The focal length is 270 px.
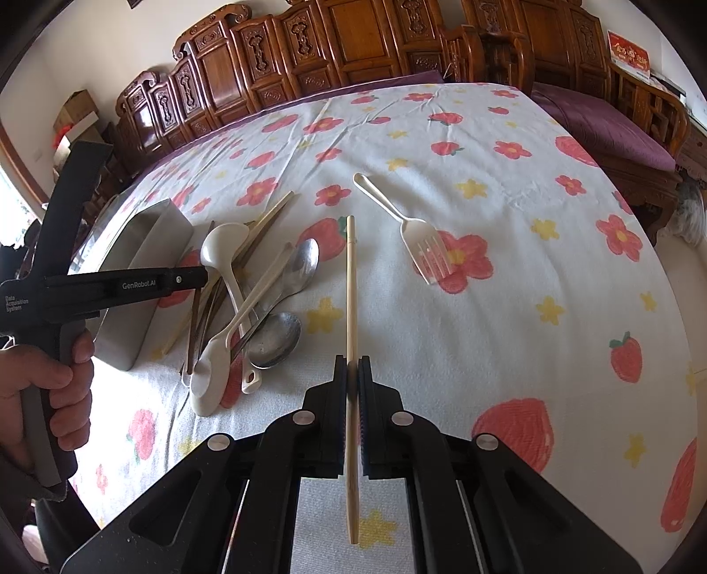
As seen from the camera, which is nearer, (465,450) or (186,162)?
(465,450)

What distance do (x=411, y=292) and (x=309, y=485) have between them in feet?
0.437

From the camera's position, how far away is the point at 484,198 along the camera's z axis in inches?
7.96

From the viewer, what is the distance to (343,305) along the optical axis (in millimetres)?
180

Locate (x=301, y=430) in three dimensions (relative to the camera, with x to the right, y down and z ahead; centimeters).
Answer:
(-1.5, 3.9, 7.3)

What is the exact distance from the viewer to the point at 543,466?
0.311ft

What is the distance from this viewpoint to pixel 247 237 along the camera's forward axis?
0.223 m

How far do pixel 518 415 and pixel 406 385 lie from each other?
66 millimetres

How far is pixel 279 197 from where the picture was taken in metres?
0.277

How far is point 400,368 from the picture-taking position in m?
0.148

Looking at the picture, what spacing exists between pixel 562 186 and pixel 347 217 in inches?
8.45

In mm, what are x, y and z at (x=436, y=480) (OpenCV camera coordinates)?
(20, 43, 52)

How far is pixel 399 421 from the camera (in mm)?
76

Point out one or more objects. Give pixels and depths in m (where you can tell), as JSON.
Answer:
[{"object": "pale bamboo chopstick", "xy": [351, 282]}, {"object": "white plastic fork", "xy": [415, 230], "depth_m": 0.172}, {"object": "purple cushioned bench", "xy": [609, 123]}]

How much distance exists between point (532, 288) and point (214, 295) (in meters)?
0.248

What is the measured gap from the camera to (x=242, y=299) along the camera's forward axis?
0.667 ft

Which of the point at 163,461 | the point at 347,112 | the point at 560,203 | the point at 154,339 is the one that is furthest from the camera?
the point at 347,112

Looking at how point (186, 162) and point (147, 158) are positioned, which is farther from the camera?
point (147, 158)
